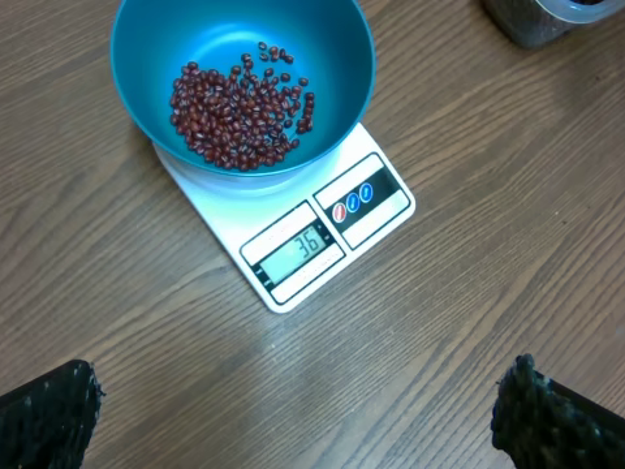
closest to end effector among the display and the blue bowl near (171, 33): the display
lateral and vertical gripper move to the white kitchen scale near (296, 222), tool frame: left: 0.7 centimetres, then down: 6.4 centimetres
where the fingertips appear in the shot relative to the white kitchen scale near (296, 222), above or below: below
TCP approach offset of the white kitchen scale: 23.1 centimetres
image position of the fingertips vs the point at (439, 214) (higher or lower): lower
